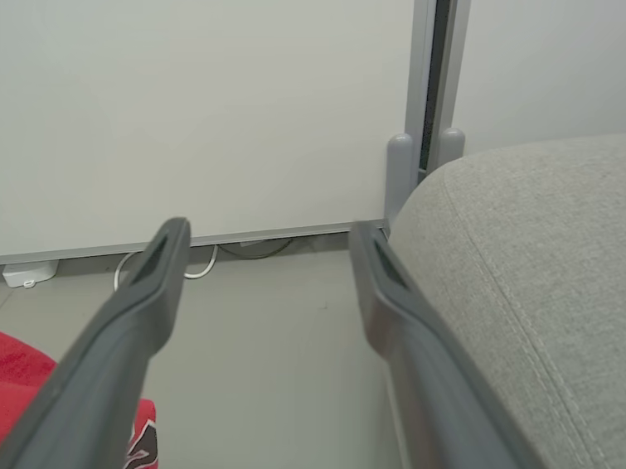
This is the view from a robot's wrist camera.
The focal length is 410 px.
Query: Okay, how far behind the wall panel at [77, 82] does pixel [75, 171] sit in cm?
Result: Subtracting the depth of the wall panel at [77, 82] from that of pixel [75, 171] gives 8.3 cm.
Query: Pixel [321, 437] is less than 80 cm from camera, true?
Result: yes
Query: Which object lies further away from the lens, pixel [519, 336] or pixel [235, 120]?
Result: In this photo, of pixel [519, 336] and pixel [235, 120], the more distant one is pixel [235, 120].
